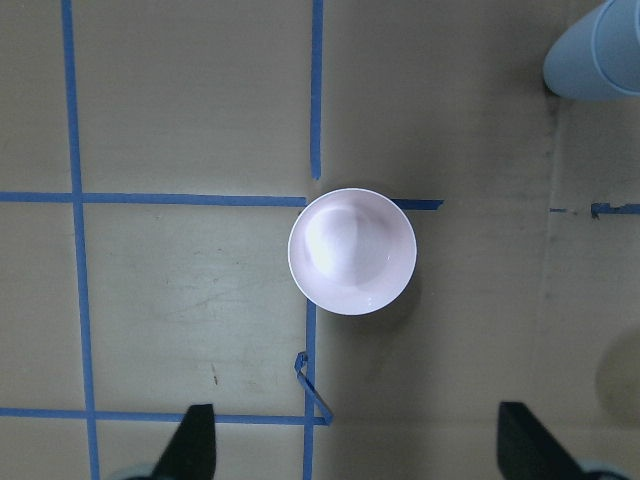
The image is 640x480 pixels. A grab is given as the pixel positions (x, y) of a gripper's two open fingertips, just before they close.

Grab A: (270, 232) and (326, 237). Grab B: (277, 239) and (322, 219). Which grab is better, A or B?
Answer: A

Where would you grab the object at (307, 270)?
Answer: [[366, 241], [420, 218]]

